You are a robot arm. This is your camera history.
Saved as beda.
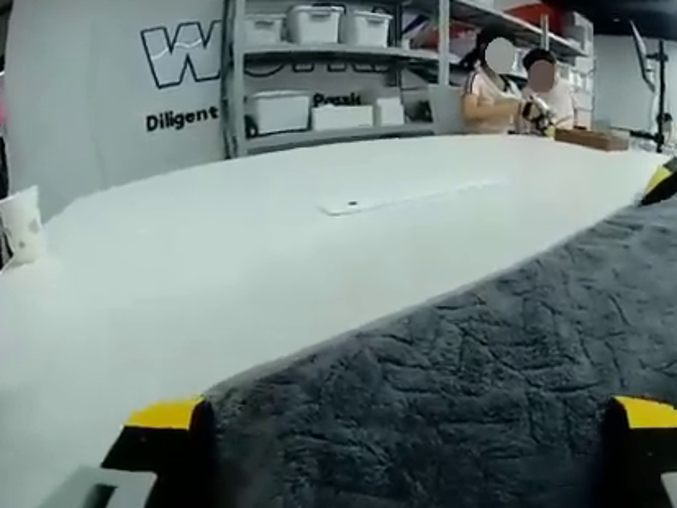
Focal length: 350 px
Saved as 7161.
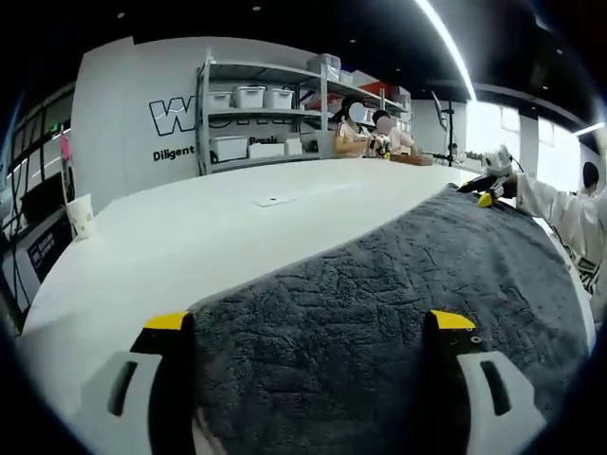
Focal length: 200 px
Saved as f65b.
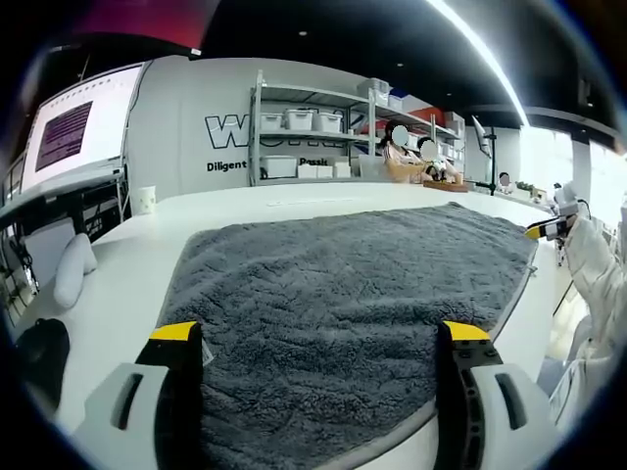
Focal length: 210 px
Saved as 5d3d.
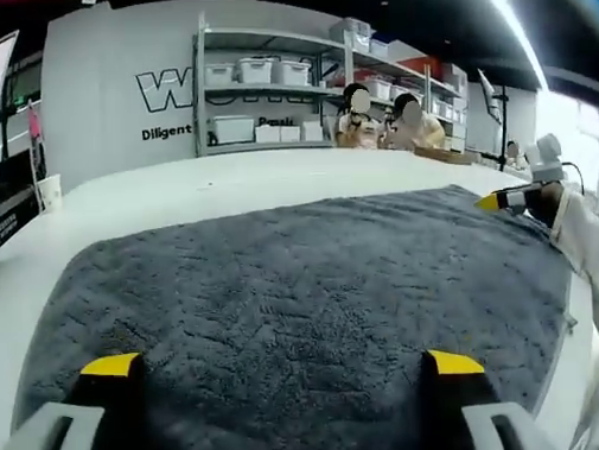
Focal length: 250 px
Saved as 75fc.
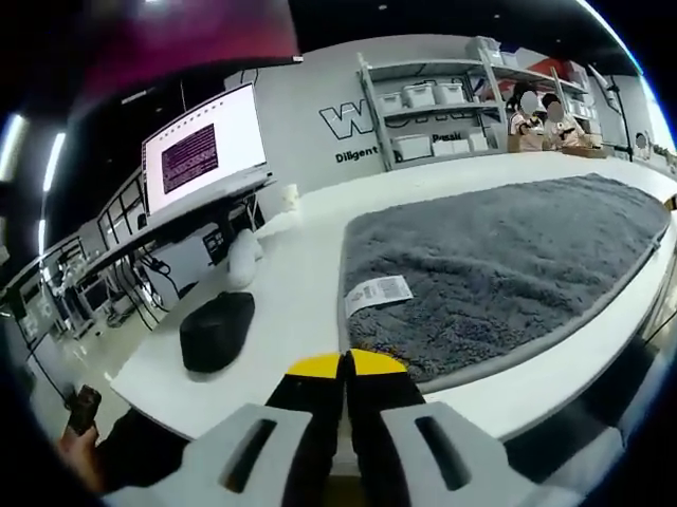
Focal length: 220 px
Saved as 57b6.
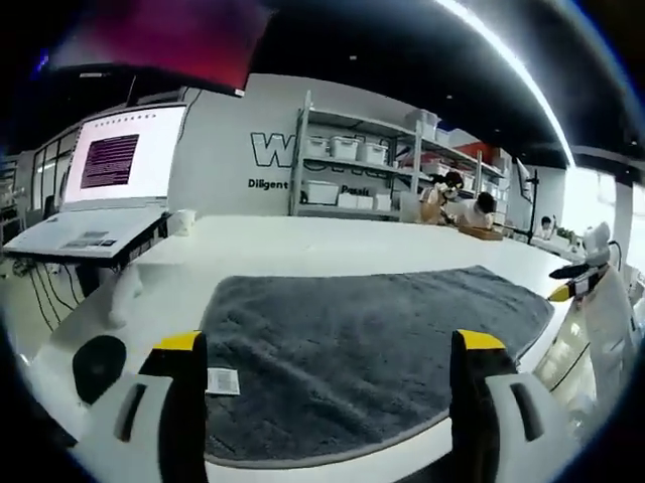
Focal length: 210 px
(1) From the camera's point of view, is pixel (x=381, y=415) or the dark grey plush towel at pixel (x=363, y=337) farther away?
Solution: dark grey plush towel at pixel (x=363, y=337)
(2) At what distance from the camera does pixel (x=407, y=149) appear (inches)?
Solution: 123.4
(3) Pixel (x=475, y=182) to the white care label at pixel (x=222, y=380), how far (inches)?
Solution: 167.4
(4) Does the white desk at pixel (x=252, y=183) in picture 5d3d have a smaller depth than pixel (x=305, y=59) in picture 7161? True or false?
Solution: True.
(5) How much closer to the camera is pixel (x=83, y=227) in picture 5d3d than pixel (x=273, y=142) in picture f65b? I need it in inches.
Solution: 92.4
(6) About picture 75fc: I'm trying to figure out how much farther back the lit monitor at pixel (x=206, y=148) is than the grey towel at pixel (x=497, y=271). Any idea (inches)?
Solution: 9.4
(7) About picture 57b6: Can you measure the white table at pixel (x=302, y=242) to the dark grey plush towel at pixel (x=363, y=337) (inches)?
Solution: 18.2
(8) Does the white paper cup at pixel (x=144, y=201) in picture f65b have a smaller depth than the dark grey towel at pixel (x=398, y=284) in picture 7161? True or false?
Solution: False.
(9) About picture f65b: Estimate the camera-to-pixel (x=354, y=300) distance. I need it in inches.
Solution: 5.8
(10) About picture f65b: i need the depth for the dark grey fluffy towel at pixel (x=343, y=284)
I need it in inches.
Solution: 6.6
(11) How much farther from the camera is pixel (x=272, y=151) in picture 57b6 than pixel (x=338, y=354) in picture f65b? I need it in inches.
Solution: 98.8
